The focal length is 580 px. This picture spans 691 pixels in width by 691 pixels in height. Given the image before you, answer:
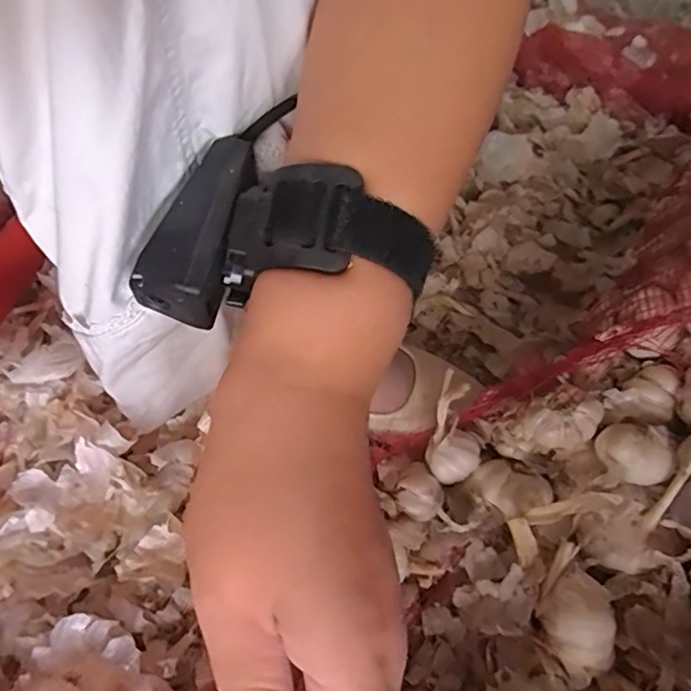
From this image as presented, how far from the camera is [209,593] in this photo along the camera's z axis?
157 mm

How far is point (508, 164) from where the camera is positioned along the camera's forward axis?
65.7 cm

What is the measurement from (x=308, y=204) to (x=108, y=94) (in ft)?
0.215

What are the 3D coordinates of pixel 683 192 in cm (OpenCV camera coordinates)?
(27.3, -12.3, 46.8)

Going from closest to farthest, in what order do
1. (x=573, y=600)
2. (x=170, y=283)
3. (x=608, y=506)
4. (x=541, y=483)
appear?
1. (x=170, y=283)
2. (x=573, y=600)
3. (x=608, y=506)
4. (x=541, y=483)

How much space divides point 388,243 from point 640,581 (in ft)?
0.899

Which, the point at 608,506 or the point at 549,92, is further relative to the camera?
the point at 549,92

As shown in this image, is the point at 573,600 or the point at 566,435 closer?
the point at 573,600

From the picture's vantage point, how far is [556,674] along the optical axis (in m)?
0.314

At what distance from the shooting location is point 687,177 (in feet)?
1.557

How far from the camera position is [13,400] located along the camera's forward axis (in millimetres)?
426

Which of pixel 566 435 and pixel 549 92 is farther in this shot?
pixel 549 92

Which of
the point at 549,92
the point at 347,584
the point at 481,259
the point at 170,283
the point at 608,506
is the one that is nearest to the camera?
the point at 347,584

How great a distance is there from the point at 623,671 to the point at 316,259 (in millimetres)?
289

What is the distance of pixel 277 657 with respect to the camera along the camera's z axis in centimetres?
15.9

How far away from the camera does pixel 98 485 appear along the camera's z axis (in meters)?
0.406

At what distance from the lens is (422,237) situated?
200mm

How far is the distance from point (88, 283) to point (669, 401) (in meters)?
0.347

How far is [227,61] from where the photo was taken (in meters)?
0.205

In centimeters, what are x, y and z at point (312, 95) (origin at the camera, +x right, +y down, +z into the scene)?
(-1.4, -10.3, 24.0)

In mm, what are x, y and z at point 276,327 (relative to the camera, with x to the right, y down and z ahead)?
(-21, -6, 178)

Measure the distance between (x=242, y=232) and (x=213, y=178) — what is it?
0.027 metres

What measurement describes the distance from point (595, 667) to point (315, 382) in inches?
9.94
